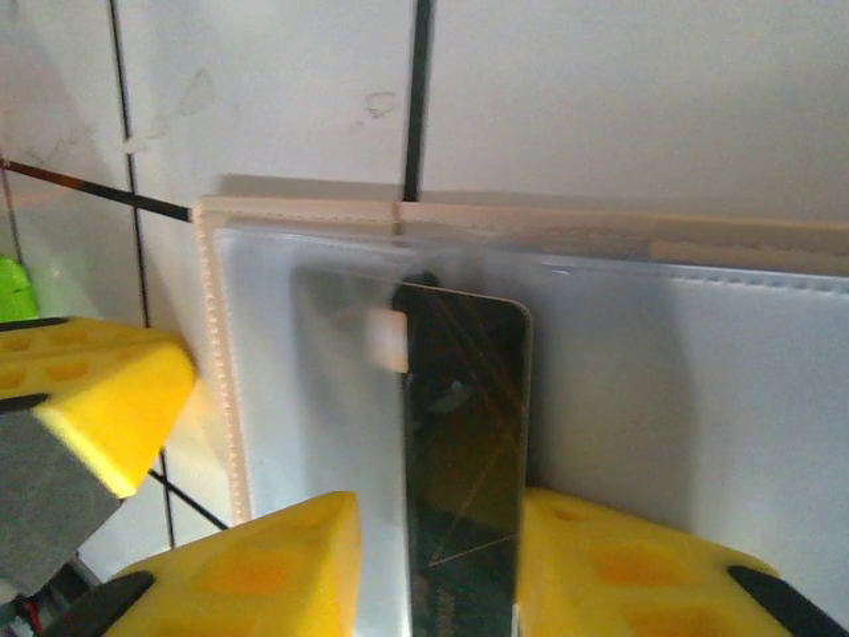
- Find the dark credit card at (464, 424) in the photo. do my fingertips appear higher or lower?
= lower
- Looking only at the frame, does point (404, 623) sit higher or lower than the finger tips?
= lower
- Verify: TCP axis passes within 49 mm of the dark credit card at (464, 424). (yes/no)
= yes
